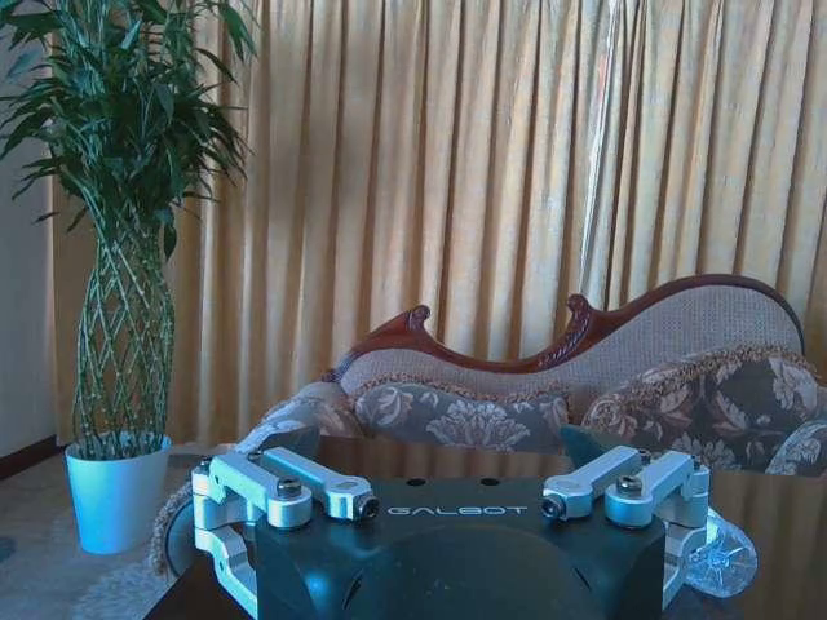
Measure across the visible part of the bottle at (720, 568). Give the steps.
Real span ≈ 5.5 cm
Edges: (710, 595), (737, 528)
Apparent span = sqrt((737 - 710)^2 + (595 - 528)^2) = 72 px
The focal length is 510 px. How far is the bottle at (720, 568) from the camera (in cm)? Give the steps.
Depth = focal length * real span / apparent span = 510 * 5.5 / 72 = 39.0 cm
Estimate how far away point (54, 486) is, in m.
2.163
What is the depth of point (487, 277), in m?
2.366
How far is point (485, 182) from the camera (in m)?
2.311
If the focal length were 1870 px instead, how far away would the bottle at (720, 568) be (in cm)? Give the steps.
Depth = focal length * real span / apparent span = 1870 * 5.5 / 72 = 142.8 cm
